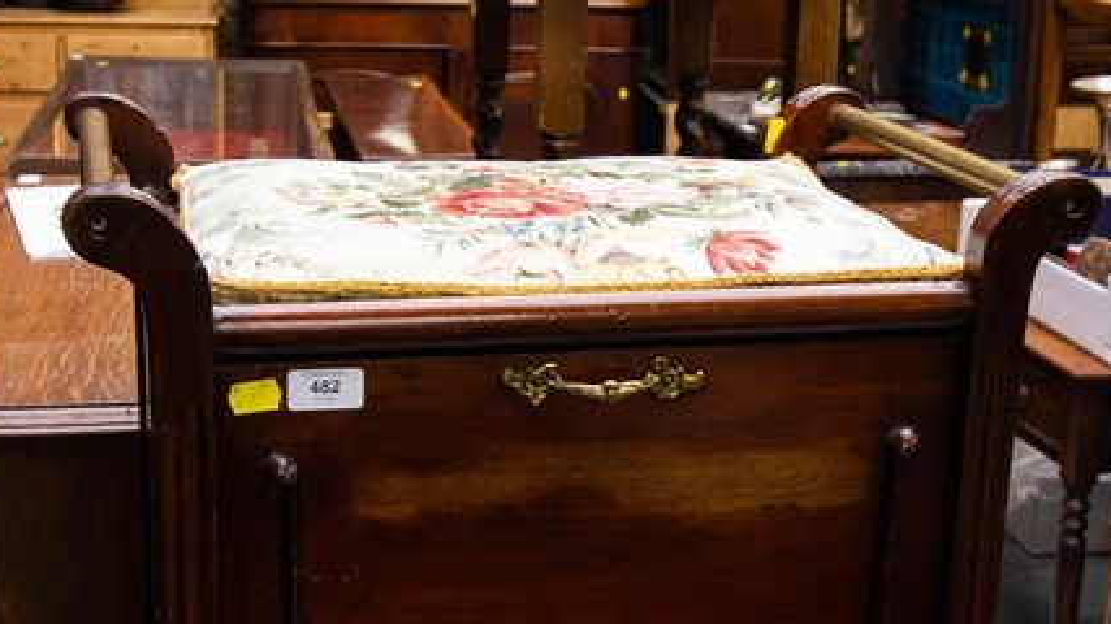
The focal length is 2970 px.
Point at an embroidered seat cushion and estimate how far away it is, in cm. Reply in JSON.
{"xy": [534, 227], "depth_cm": 166.8}
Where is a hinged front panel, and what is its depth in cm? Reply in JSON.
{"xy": [576, 622], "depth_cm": 167.0}
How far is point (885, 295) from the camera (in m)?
1.647
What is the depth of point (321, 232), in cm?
162.5
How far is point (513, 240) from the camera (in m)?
1.641
